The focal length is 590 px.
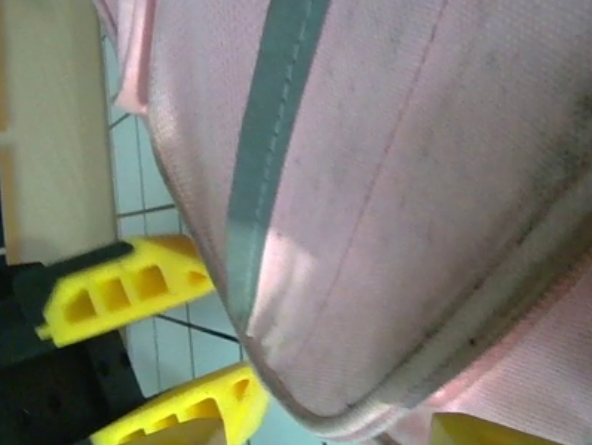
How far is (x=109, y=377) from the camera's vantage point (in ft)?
0.747

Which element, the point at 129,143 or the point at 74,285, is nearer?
the point at 74,285

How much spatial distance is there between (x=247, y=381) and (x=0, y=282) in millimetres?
101

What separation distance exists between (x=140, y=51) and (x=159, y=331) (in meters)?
0.394

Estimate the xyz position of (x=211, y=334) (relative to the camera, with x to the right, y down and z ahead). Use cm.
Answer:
(-6.4, 8.6, 44.8)

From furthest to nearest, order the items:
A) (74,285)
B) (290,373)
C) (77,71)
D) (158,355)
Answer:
(77,71) → (158,355) → (74,285) → (290,373)

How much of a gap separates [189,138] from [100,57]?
0.625 meters

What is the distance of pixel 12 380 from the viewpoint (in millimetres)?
192

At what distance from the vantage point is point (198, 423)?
0.087 metres

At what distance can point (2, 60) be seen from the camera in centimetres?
69.4

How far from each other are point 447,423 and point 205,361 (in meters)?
0.397

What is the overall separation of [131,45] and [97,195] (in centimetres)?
55.9

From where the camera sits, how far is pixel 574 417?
0.322ft

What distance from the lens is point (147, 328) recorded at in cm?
59.6

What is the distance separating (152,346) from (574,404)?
1.743ft

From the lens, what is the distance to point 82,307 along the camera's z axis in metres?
0.192

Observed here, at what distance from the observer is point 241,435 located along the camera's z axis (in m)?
0.189

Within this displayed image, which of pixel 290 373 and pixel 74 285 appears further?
pixel 74 285

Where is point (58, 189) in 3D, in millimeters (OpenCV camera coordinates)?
(-288, -40, 720)

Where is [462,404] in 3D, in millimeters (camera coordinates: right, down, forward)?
(35, 38, 121)

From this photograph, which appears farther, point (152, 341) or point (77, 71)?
point (77, 71)

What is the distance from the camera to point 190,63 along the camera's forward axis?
0.547ft

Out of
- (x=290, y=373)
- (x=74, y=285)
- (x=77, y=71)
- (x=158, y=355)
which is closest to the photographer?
(x=290, y=373)
